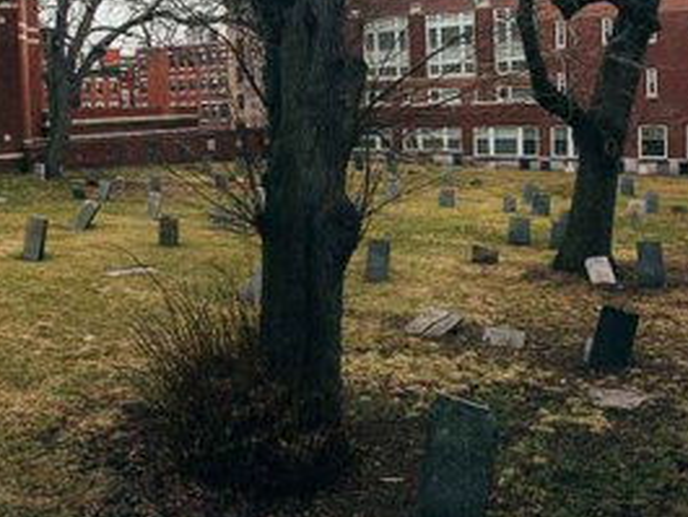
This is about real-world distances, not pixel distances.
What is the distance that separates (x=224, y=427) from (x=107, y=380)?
2.99 m

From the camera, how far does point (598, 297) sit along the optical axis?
11858mm

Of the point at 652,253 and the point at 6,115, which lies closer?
the point at 652,253

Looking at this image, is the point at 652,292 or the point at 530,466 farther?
the point at 652,292

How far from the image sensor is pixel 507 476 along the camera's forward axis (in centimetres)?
589

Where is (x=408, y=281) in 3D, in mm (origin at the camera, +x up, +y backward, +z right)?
(-330, -12944, 1049)

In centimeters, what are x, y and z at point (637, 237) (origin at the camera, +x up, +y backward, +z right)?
(52, -1821, 670)

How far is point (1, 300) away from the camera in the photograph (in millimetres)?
10916

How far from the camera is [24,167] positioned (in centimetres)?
3806

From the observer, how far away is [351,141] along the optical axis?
5393mm

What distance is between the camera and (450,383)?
312 inches

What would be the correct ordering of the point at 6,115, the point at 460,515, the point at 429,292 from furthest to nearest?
the point at 6,115
the point at 429,292
the point at 460,515

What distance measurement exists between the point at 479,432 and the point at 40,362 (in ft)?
17.0

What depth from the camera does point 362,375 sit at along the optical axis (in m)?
8.06

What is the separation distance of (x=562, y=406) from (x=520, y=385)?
2.02 ft

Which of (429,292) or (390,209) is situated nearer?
(429,292)

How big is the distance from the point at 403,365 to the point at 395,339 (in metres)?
1.04

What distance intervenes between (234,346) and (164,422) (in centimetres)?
66

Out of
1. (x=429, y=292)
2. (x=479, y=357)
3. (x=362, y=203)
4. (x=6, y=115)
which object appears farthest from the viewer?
(x=6, y=115)

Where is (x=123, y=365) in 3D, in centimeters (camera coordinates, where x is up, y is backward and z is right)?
(-102, -823, -220)

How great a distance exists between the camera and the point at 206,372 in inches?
216

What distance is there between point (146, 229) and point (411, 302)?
8.85 m

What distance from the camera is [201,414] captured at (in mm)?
5341
